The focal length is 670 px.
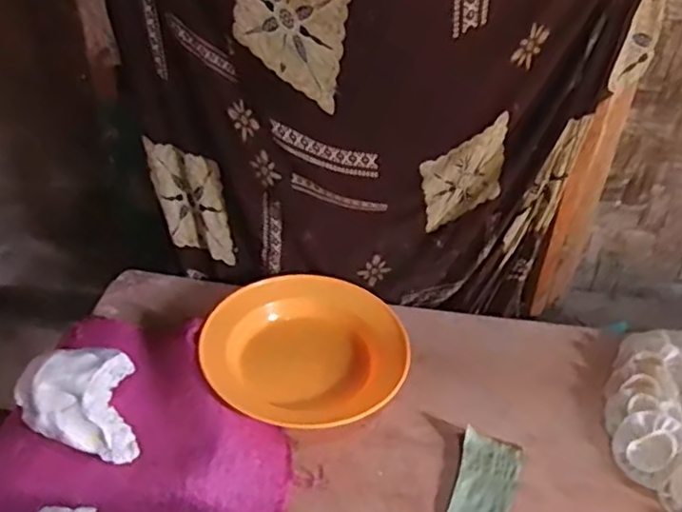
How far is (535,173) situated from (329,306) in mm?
275

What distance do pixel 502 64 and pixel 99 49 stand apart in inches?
17.48

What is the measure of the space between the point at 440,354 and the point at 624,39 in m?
0.378

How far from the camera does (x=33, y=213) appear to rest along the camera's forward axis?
1.034 m

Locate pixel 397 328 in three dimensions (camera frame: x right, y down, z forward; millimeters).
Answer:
(64, 83, 769)

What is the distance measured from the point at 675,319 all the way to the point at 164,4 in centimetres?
78.2

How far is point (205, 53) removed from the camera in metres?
0.679

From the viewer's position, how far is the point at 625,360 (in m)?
0.750

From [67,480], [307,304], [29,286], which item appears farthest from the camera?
[29,286]

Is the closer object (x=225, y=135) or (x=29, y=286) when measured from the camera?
(x=225, y=135)

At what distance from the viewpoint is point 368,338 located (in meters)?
0.767

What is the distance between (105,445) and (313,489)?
7.82 inches

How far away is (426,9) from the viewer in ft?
2.081

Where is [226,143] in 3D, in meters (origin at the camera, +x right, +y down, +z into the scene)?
(-0.125, -0.124, 0.739)

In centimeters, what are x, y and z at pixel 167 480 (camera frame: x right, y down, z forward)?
(-15.8, 20.5, 61.6)

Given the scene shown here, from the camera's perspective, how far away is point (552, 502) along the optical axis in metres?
0.630

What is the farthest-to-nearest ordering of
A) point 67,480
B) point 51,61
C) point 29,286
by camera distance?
point 29,286, point 51,61, point 67,480

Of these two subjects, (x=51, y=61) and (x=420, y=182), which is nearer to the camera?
(x=420, y=182)

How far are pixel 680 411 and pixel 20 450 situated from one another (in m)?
0.649

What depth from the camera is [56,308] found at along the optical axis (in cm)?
106.2

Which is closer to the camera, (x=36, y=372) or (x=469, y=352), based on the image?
(x=36, y=372)

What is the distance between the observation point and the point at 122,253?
1012mm

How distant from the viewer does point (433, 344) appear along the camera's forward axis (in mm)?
787
